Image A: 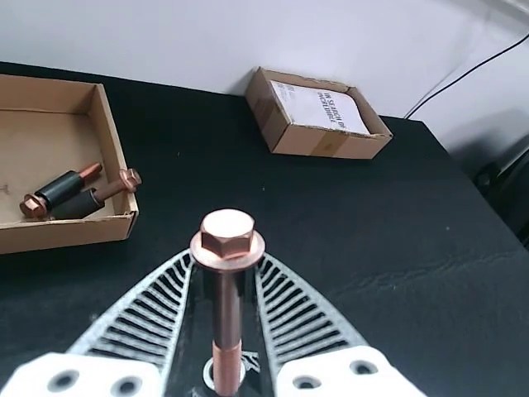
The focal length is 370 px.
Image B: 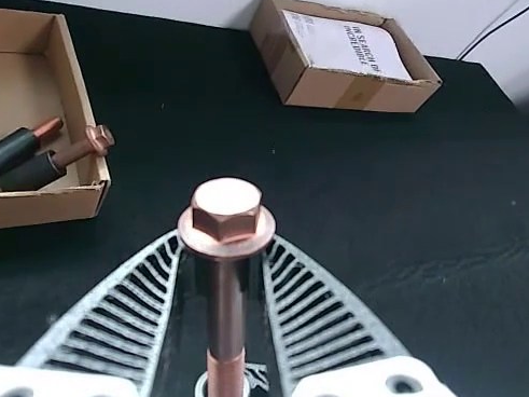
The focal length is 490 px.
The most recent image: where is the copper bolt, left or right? left
